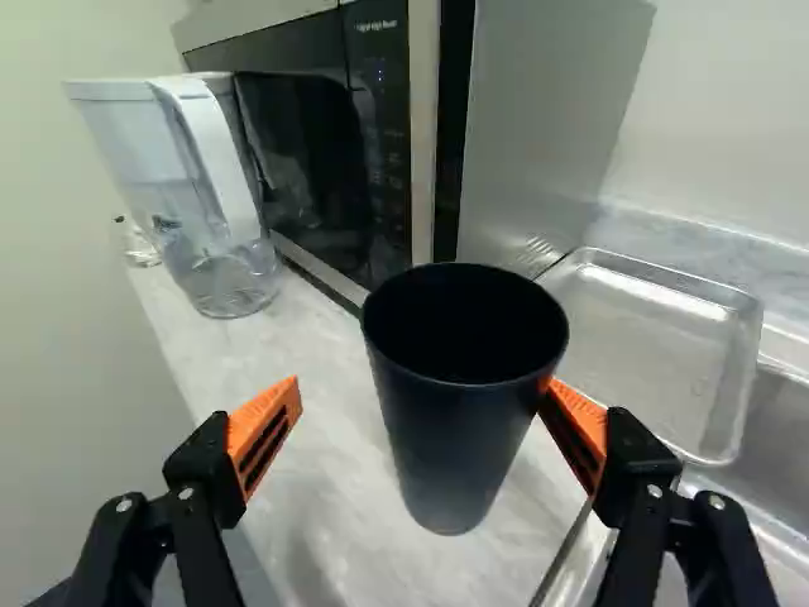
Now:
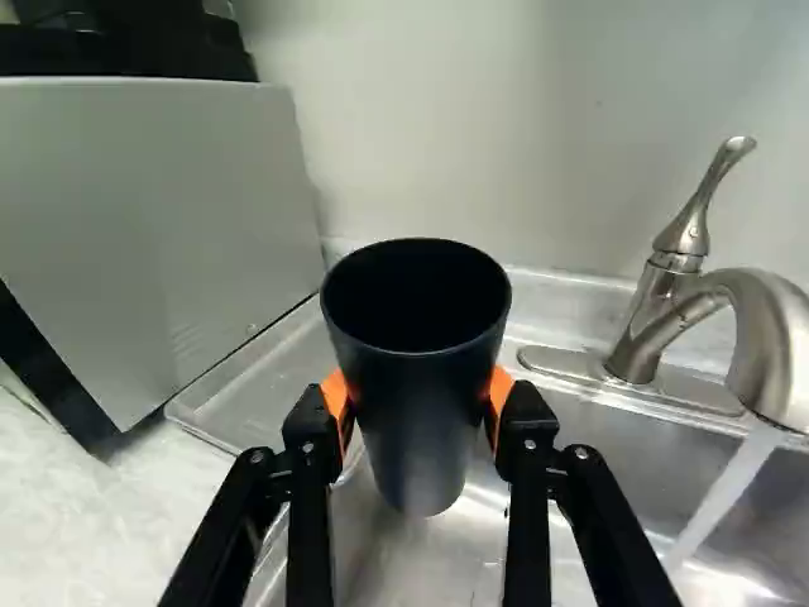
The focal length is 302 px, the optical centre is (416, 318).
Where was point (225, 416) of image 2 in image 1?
hidden
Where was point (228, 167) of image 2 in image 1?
[594, 89]
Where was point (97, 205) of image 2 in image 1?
[528, 105]
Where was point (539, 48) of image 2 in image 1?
out of view
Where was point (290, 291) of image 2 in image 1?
[562, 243]
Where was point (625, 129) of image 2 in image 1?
out of view
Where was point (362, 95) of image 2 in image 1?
[728, 24]
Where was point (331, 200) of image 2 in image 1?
[618, 149]
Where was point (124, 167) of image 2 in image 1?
[553, 68]
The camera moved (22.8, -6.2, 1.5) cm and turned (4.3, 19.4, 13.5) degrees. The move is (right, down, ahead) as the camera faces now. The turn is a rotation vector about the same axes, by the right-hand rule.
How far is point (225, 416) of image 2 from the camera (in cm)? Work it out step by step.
Match in image 1: hidden, so can't triangulate
Estimated depth ≈ 34.5 cm
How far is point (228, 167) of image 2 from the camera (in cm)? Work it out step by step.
Match in image 1: (594, 89)
Lens distortion: small
Without the rotation = (594, 89) rotated by (-4.3, -19.4, -13.5) degrees = (426, 123)
Parallax in x = 426 - 228 = 198 px
Pixels from centre = 426 - 416 = 10 px
Depth = (focal length * move right - pixels from centre * move ahead) / parallax = (302 * 22.8 - 10 * 1.5) / 198 = (6885.6 - 15) / 198 = 6870.6 / 198 = 34.7 cm
